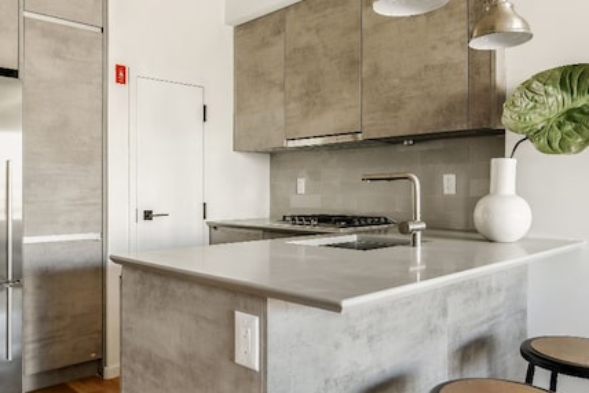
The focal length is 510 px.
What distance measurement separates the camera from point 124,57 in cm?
329

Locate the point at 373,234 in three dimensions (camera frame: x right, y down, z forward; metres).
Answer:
(0.41, 0.20, 2.75)

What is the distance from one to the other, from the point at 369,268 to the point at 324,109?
1980mm

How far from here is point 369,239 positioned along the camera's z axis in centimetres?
253

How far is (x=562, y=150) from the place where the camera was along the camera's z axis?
2.29 meters

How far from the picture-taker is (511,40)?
6.66 ft

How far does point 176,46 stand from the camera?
11.8ft

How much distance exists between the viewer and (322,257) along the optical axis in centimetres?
174

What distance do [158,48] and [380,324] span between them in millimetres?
2608

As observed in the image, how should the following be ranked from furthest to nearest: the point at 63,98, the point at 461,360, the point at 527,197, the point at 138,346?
1. the point at 63,98
2. the point at 527,197
3. the point at 461,360
4. the point at 138,346

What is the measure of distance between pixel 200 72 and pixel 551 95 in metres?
2.37

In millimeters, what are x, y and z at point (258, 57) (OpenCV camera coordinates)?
(-274, -1034, 3793)

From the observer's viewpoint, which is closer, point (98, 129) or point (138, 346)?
point (138, 346)

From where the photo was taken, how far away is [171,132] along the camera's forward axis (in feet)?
11.7

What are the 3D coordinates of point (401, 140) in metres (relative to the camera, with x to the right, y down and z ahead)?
(0.65, -0.34, 3.19)

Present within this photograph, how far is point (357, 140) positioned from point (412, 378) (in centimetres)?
169

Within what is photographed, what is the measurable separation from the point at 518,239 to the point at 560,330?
0.49 metres

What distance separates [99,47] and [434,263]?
2544mm

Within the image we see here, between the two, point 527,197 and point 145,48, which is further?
point 145,48

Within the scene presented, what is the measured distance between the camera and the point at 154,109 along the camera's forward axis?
346 cm

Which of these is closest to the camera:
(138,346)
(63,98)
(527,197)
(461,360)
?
(138,346)

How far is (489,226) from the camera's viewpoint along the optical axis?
7.52 ft

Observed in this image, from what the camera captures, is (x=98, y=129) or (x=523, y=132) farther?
(x=98, y=129)
